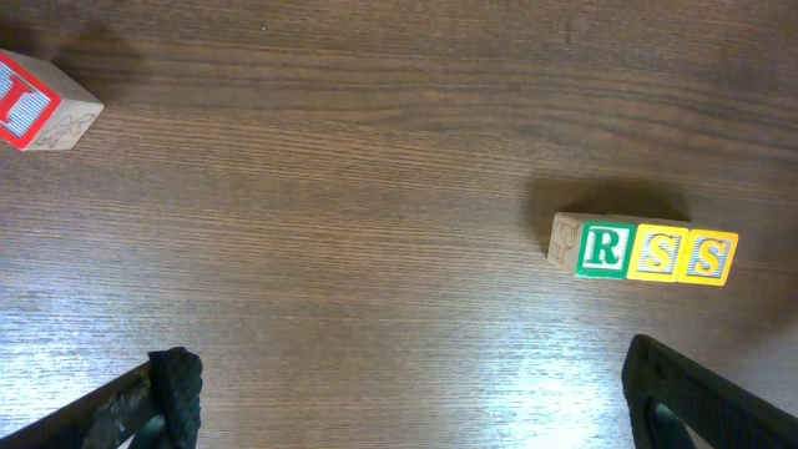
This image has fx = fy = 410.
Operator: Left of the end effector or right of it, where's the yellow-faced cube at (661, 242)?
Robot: Right.
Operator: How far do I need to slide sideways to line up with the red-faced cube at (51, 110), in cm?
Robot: 14.5 cm to the left.
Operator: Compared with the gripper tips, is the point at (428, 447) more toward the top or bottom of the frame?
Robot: Bottom.
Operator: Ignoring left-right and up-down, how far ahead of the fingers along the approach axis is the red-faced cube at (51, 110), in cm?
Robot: 10.0 cm.
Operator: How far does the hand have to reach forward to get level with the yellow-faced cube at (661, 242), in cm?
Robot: 11.7 cm.
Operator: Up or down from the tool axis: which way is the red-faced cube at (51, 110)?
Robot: Up.
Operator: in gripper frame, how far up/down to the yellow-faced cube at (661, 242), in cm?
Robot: 3.0 cm down.
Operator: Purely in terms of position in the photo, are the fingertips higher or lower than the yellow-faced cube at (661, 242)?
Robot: Lower.
